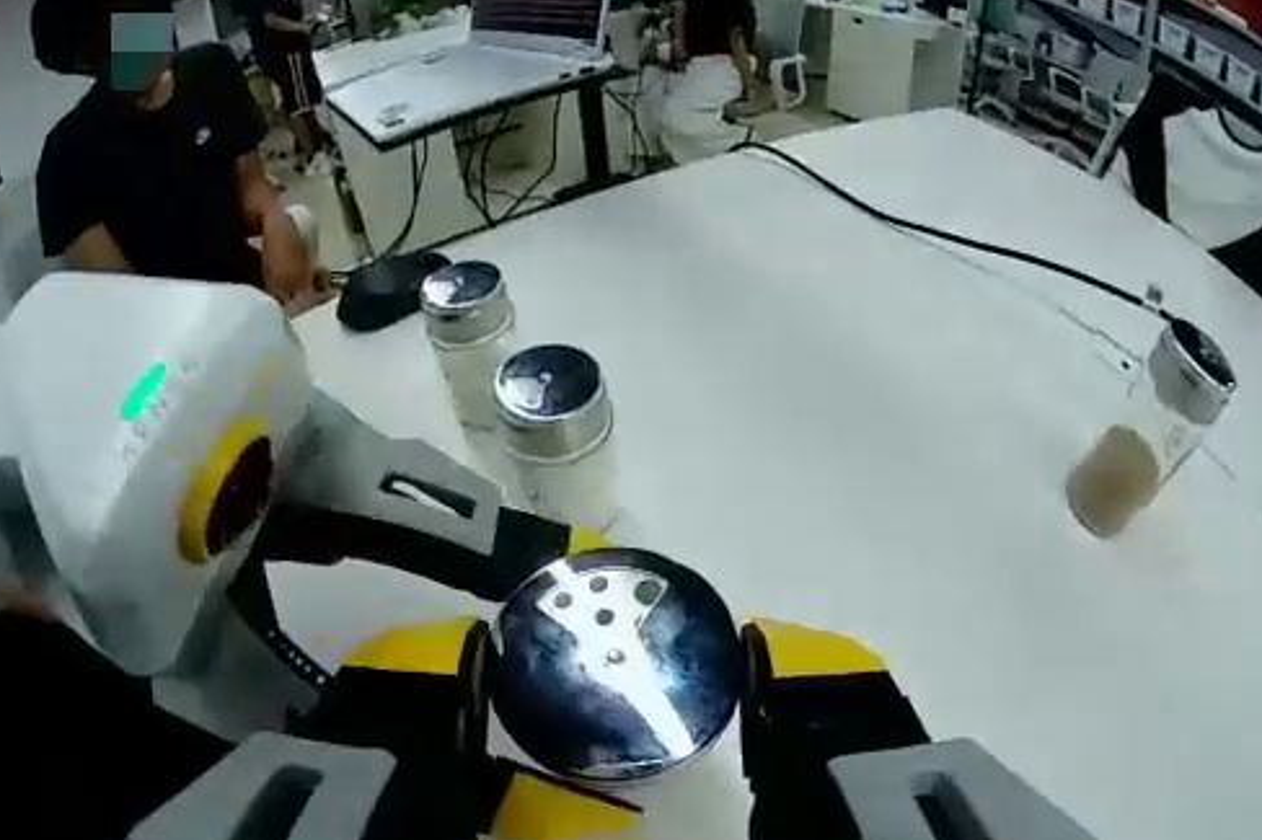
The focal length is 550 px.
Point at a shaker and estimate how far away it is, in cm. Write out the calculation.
Location: (554, 409)
Endpoints: (506, 441), (611, 433)
Size in the image = √((611 - 506)² + (441 - 433)²) = 105 px
Real size ≈ 4.1 cm
Depth = focal length · real size / size in the image = 550 · 4.1 / 105 = 21.5 cm
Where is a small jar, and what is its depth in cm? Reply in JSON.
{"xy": [469, 311], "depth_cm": 25.3}
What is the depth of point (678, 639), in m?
0.106
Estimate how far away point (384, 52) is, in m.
1.884
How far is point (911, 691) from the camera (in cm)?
18.1
